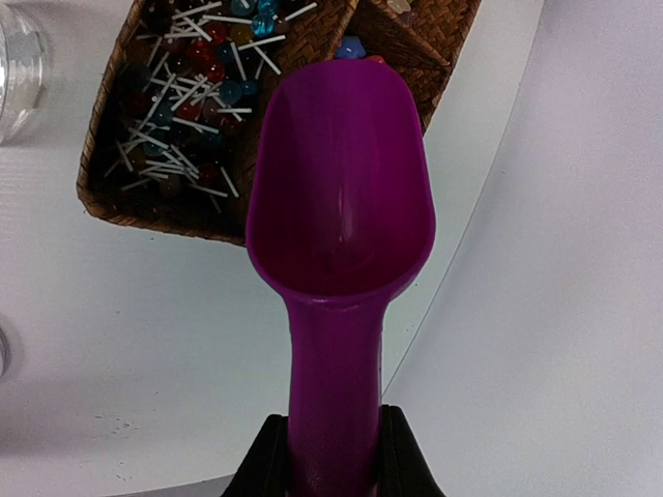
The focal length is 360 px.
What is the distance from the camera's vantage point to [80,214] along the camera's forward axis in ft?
0.64

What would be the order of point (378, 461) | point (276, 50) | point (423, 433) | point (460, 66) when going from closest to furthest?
point (378, 461), point (276, 50), point (460, 66), point (423, 433)

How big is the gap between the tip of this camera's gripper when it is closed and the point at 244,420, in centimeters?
34.9

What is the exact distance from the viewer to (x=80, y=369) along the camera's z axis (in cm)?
23.8

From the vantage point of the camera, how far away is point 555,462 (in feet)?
1.16

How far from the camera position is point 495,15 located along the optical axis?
319 mm

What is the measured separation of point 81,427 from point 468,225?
535 millimetres

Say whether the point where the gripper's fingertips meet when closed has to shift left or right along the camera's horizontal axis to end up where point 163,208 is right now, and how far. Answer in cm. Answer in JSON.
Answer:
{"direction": "left", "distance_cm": 8.6}

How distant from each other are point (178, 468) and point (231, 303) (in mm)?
258

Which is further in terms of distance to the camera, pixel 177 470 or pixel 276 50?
pixel 177 470

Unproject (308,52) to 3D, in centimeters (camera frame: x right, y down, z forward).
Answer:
(-0.9, -10.7, 17.4)

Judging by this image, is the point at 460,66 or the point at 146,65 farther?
the point at 460,66

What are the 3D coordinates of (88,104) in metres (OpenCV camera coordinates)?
(-0.142, -0.087, 0.170)

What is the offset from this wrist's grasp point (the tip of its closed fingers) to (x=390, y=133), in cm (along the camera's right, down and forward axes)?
(2.4, -9.3, 2.7)

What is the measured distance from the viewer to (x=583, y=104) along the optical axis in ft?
1.16

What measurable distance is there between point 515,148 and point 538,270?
0.17 metres

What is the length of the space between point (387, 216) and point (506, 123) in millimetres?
413

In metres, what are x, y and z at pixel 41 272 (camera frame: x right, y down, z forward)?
(-0.196, 0.016, 0.193)

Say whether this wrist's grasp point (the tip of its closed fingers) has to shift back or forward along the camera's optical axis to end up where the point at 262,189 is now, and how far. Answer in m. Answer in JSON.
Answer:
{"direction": "forward", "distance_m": 0.019}

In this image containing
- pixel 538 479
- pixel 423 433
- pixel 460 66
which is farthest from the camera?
pixel 423 433

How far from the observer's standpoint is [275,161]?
11.9 centimetres

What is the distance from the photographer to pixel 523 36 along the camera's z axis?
14.29 inches

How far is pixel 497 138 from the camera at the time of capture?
0.42 m

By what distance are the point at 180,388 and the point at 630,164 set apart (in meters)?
0.56

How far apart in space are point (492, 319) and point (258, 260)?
0.46m

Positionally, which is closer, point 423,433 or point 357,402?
point 357,402

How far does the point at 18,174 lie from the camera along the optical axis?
16.0 centimetres
